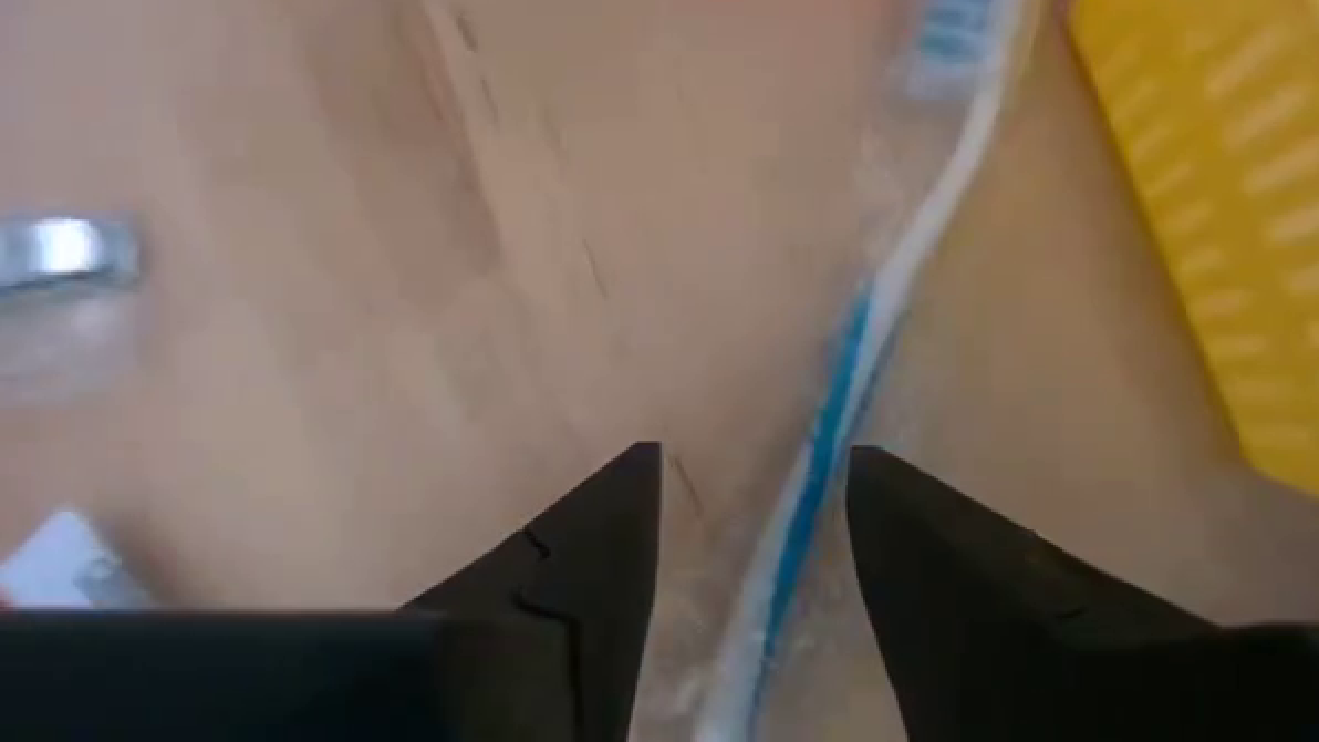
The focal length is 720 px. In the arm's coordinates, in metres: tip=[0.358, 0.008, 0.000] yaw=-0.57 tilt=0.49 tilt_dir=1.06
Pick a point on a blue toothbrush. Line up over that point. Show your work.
Blue toothbrush: at (888, 297)
Going straight down, the gripper lands at: (767, 465)
Error right in the picture: about 0.022 m
Error up in the picture: about 0.029 m
Picture right, in the arm's axes = (cos(yaw), sin(yaw)) = (cos(-0.57), sin(-0.57)) = (0.842, -0.540)
Picture up, in the arm's axes = (-sin(yaw), cos(yaw)) = (0.540, 0.842)
Move = error right * picture right + error up * picture up = 0.022 * (0.842, -0.540) + 0.029 * (0.540, 0.842) = (0.034, 0.013) m
Goal = tip + move = (0.358, 0.008) + (0.034, 0.013) = (0.392, 0.021) m
Distance to move = sqrt(0.034^2 + 0.013^2) = 0.036 m
Lined up before the move (within 0.02 m)? 0.036 >= 0.02, so no
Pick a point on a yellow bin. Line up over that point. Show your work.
Yellow bin: at (1282, 233)
Going straight down, the gripper lands at: (767, 465)
Error right in the picture: about 0.066 m
Error up in the picture: about 0.030 m
Picture right, in the arm's axes = (cos(yaw), sin(yaw)) = (cos(-0.57), sin(-0.57)) = (0.842, -0.540)
Picture up, in the arm's axes = (-sin(yaw), cos(yaw)) = (0.540, 0.842)
Move = error right * picture right + error up * picture up = 0.066 * (0.842, -0.540) + 0.030 * (0.540, 0.842) = (0.072, -0.010) m
Goal = tip + move = (0.358, 0.008) + (0.072, -0.010) = (0.430, -0.002) m
Distance to move = sqrt(0.072^2 + (-0.010)^2) = 0.073 m
Lined up before the move (within 0.02 m)? 0.073 >= 0.02, so no
